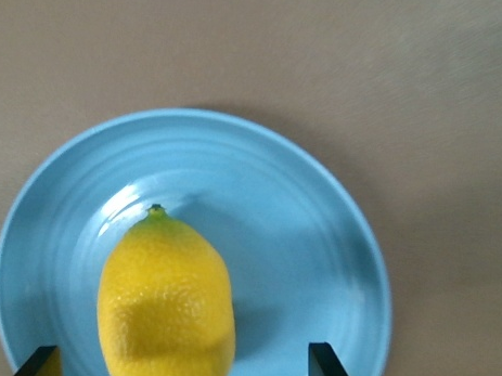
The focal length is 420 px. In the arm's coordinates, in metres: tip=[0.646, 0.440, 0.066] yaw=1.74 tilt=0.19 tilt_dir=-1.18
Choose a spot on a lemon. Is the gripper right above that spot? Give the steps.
Lemon: at (166, 327)
Going straight down, the gripper lands at: (187, 347)
Offset right in the picture ≈ -0.009 m
Offset up in the picture ≈ 0.008 m
Picture right, in the arm's axes = (cos(yaw), sin(yaw)) = (cos(1.74), sin(1.74)) = (-0.168, 0.986)
Picture up, in the arm's axes = (-sin(yaw), cos(yaw)) = (-0.986, -0.168)
Move = offset right · picture right + offset up · picture up = -0.009 · (-0.168, 0.986) + 0.008 · (-0.986, -0.168) = (-0.006, -0.010) m
New position = tip + move = (0.646, 0.440) + (-0.006, -0.010) = (0.640, 0.430) m
Distance to move = √((-0.006)² + (-0.010)²) = 0.012 m
Lined up (within 0.02 m)? 0.012 < 0.02, so yes
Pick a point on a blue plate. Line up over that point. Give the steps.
Blue plate: at (294, 241)
Going straight down, the gripper lands at: (187, 347)
Offset right in the picture ≈ 0.041 m
Offset up in the picture ≈ 0.031 m
Picture right, in the arm's axes = (cos(yaw), sin(yaw)) = (cos(1.74), sin(1.74)) = (-0.168, 0.986)
Picture up, in the arm's axes = (-sin(yaw), cos(yaw)) = (-0.986, -0.168)
Move = offset right · picture right + offset up · picture up = 0.041 · (-0.168, 0.986) + 0.031 · (-0.986, -0.168) = (-0.037, 0.035) m
New position = tip + move = (0.646, 0.440) + (-0.037, 0.035) = (0.609, 0.475) m
Distance to move = √((-0.037)² + 0.035²) = 0.051 m
Lined up already (within 0.02 m)? 0.051 ≥ 0.02, so no
